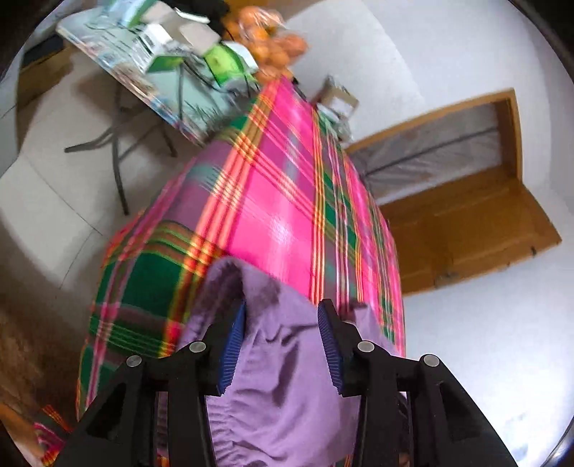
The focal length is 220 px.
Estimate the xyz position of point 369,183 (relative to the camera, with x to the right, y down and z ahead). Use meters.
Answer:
(0.791, -0.602, 1.920)

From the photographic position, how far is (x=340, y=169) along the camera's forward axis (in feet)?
1.572

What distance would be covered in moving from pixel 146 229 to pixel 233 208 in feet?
0.246

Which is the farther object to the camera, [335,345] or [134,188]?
[134,188]

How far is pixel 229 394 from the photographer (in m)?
0.124

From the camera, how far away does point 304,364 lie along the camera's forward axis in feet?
0.570

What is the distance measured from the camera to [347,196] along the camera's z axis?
17.87 inches

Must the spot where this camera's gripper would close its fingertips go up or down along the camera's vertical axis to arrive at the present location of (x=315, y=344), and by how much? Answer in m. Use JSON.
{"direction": "down", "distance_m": 0.055}

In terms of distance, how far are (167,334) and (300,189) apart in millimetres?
237

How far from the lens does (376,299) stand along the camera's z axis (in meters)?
0.440

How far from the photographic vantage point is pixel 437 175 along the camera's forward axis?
1653 millimetres

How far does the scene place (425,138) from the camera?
4.644 ft

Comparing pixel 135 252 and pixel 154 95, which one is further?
pixel 154 95

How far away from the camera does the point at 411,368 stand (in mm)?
67

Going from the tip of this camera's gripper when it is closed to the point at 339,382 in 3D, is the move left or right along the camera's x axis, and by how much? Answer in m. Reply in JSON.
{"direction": "right", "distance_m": 0.020}

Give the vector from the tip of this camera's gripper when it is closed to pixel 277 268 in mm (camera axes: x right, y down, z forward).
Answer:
(-8, -14, 80)

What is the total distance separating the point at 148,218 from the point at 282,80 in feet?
1.417

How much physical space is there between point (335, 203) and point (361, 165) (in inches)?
64.78

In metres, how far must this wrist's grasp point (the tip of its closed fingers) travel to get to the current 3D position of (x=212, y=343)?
0.058

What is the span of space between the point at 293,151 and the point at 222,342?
0.967 ft

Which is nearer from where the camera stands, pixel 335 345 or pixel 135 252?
pixel 335 345

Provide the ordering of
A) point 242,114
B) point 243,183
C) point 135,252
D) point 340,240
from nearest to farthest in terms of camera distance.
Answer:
point 135,252, point 243,183, point 242,114, point 340,240

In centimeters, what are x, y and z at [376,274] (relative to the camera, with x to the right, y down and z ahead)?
(20.9, 6.3, 48.0)

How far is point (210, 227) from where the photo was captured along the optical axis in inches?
6.33

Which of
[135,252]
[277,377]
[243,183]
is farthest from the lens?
[243,183]

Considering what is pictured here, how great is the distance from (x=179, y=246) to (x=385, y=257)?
61.8 cm

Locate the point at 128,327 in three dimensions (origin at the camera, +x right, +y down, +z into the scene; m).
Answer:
(-0.089, 0.046, 0.097)
